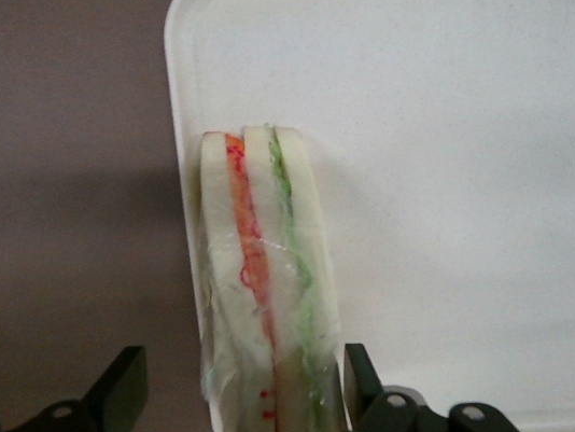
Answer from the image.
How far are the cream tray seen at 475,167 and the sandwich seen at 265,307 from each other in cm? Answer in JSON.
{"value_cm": 13.7}

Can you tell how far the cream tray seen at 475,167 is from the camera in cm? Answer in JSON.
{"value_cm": 21.5}

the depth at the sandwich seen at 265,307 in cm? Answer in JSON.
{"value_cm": 15.2}

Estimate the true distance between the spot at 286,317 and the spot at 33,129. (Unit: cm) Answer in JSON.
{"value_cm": 16.9}

